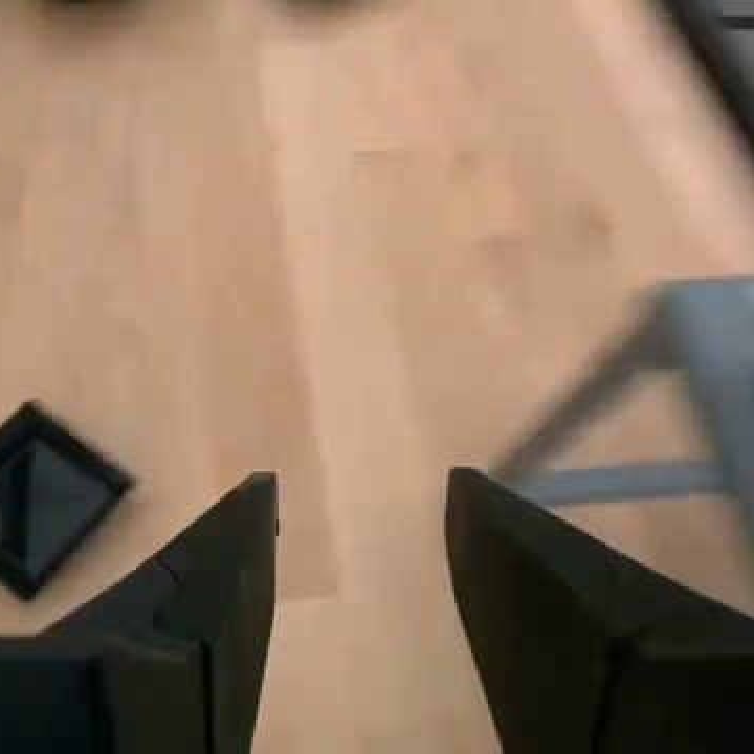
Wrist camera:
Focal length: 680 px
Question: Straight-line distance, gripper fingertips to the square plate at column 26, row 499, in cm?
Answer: 21.2

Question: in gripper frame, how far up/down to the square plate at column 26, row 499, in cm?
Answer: 8.8 down

